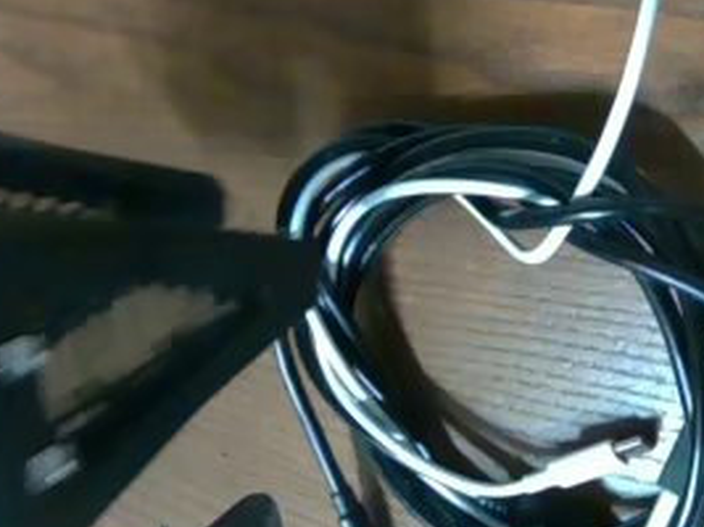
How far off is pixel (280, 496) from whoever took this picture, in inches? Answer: 10.9 inches
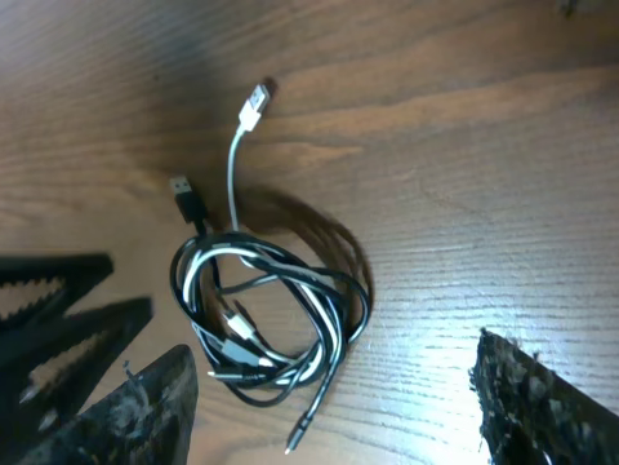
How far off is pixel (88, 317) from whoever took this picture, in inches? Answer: 7.6 inches
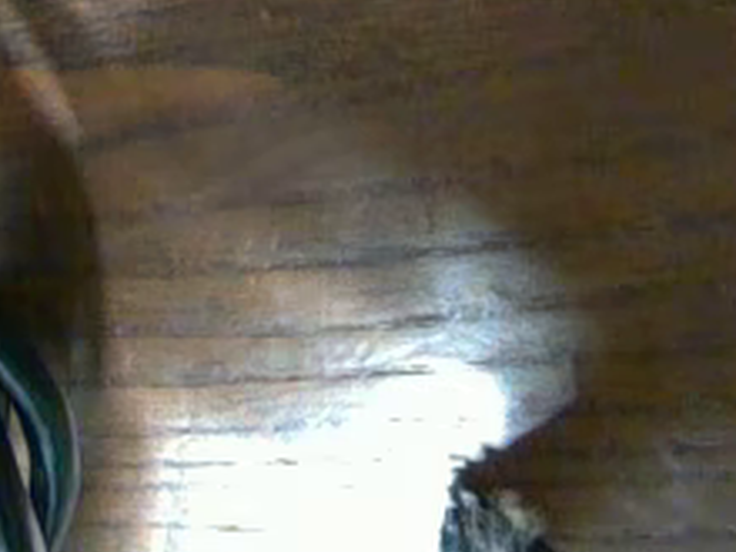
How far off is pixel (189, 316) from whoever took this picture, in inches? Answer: 3.9 inches
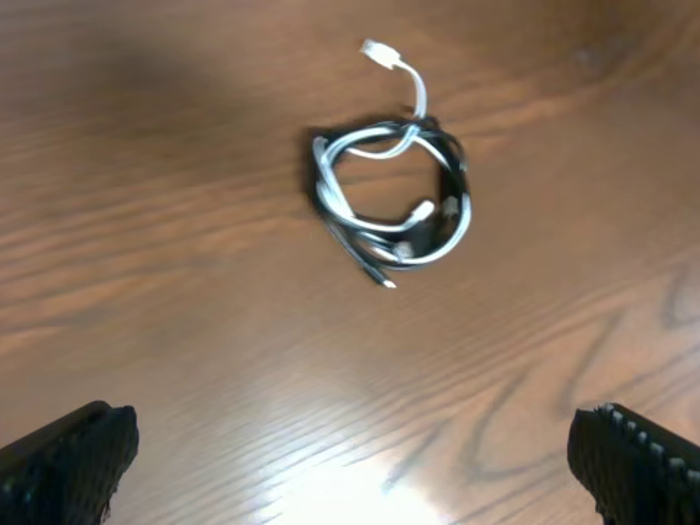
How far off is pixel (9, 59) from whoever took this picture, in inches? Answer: 12.5 inches
